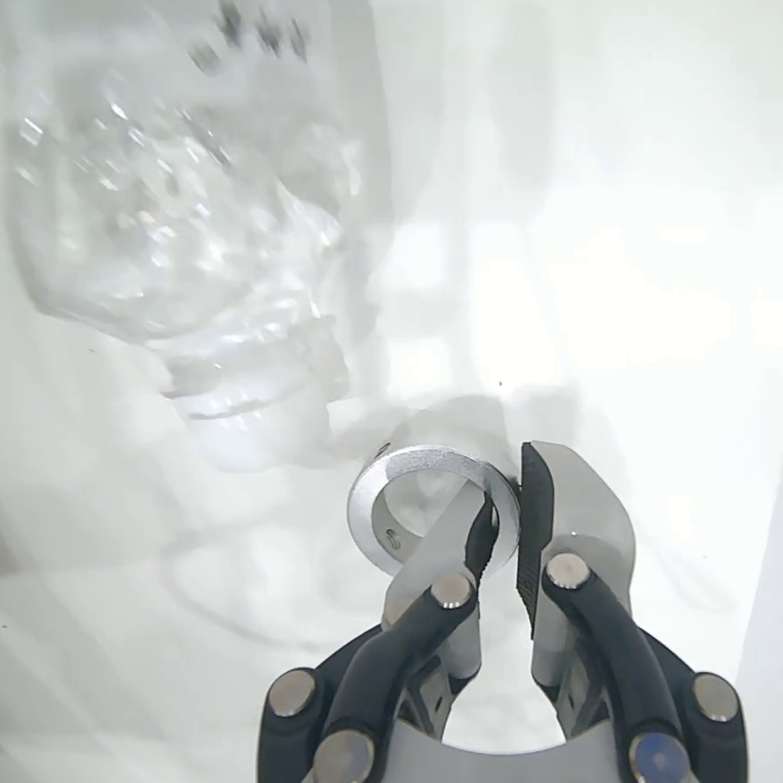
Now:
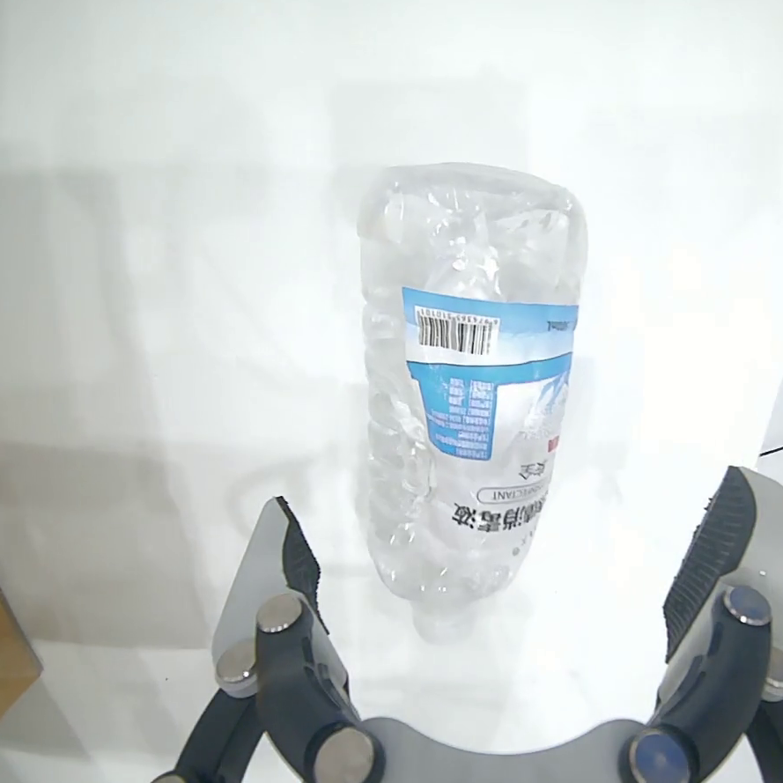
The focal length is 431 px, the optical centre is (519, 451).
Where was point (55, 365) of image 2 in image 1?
out of view
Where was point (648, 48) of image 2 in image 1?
out of view
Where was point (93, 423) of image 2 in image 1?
out of view
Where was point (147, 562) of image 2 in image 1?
out of view
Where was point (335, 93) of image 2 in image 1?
out of view
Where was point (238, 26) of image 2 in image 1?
out of view
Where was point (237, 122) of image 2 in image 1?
out of view
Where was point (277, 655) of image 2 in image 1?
on the gripper
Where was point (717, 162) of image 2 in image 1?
out of view
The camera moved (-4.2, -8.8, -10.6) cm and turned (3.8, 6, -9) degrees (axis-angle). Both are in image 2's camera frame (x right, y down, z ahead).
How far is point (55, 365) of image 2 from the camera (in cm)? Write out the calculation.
In image 1: out of view, so can't triangulate
Depth ≈ 16.4 cm
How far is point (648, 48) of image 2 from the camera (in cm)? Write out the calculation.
In image 1: out of view, so can't triangulate
Depth ≈ 14.0 cm
